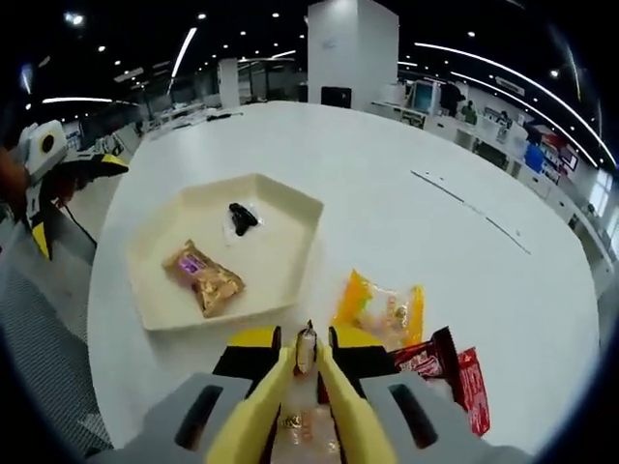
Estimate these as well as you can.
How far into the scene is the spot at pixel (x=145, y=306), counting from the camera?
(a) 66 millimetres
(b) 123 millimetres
b

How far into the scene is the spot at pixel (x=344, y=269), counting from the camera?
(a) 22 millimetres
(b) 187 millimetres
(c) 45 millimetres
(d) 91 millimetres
b

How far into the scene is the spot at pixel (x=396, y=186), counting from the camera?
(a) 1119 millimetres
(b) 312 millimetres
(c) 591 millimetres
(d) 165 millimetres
b

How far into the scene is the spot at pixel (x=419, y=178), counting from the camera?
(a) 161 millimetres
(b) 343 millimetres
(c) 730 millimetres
b

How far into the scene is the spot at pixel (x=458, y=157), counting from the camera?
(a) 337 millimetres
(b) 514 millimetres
b

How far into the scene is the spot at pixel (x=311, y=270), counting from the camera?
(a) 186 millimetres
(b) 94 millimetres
a

